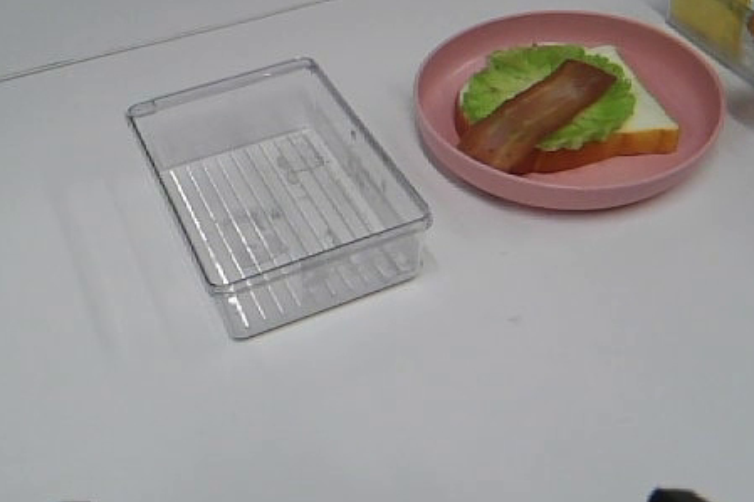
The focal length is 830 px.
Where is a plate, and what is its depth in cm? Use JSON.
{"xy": [674, 71], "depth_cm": 59.4}
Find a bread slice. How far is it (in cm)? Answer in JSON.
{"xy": [647, 133], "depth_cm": 54.8}
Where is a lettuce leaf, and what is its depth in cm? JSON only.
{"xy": [513, 69], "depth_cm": 59.0}
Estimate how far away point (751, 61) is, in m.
0.612
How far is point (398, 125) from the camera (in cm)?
60.1
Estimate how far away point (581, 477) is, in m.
0.402
